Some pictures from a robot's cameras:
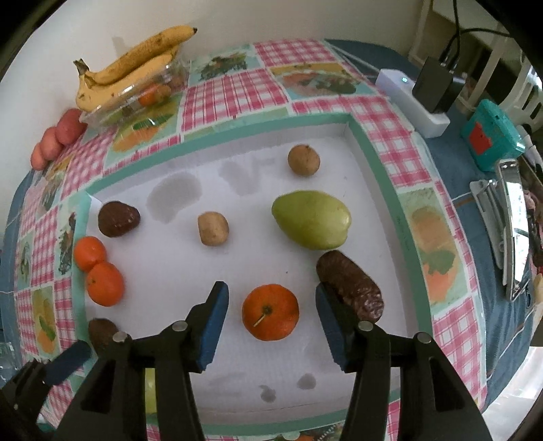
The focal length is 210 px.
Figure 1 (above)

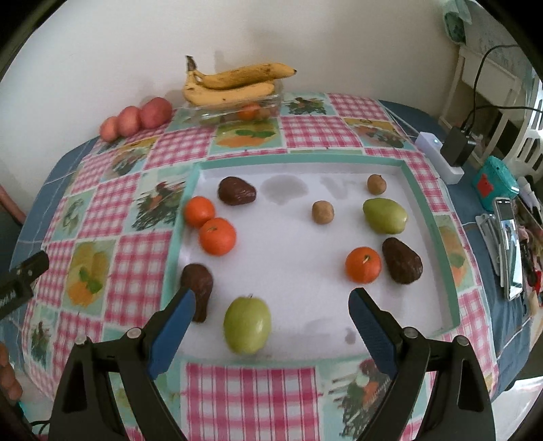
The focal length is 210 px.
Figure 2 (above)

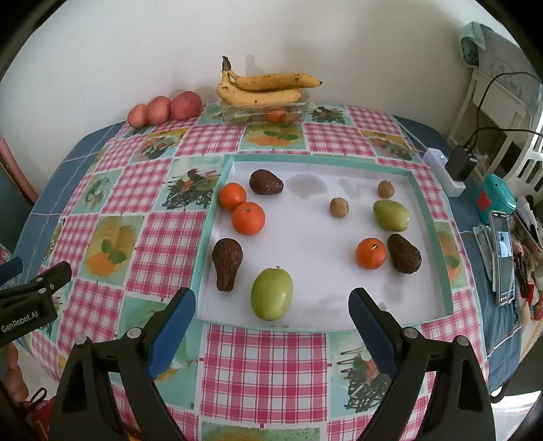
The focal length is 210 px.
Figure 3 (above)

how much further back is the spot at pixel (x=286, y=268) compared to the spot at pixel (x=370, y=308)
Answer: It's 141 mm farther away.
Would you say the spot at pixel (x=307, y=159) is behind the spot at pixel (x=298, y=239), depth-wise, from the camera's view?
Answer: Yes.
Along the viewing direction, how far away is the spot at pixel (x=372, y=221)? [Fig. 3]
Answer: Roughly 253 mm from the viewpoint.
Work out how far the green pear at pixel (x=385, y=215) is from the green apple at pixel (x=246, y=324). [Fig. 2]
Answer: Close to 168 mm.
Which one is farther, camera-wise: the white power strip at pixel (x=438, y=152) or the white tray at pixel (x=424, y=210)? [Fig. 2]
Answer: The white power strip is further.
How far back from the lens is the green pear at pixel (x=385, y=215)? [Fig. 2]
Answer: Looks like 191 mm.
